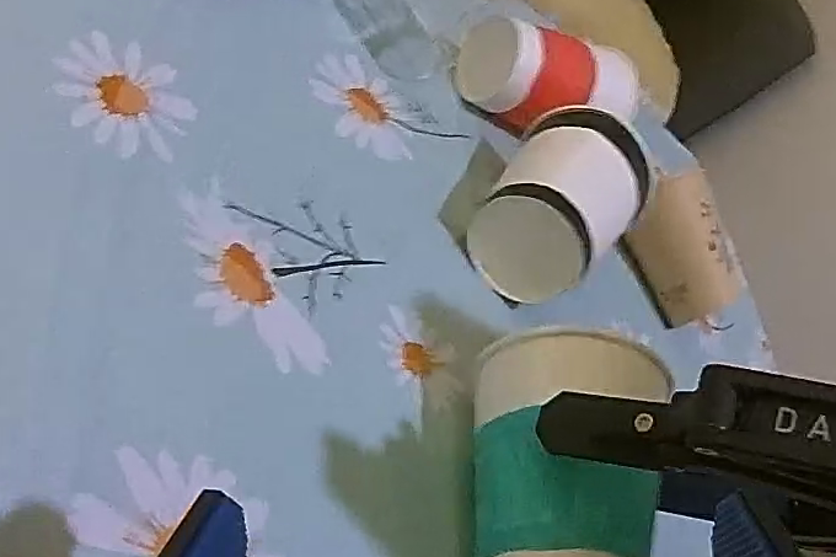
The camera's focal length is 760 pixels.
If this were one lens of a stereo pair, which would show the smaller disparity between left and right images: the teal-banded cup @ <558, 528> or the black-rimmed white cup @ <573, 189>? The black-rimmed white cup.
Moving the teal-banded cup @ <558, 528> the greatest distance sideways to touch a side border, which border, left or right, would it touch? Left.
